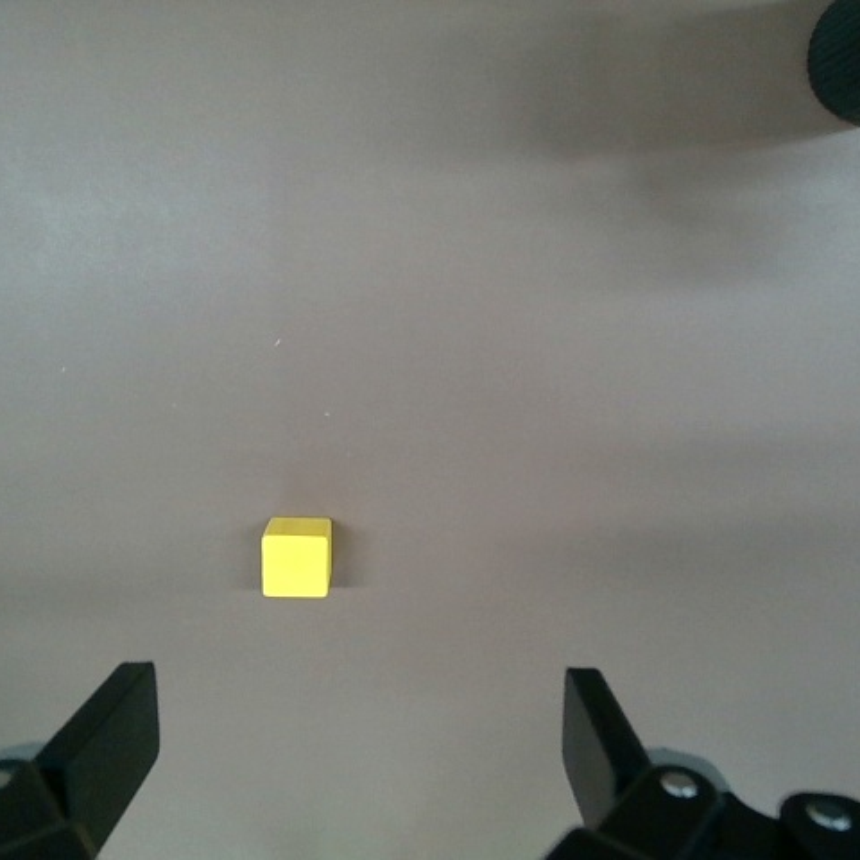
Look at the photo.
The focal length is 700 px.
(1) The block: how wide? Tell me briefly.
Solution: It's about 2.1 inches across.
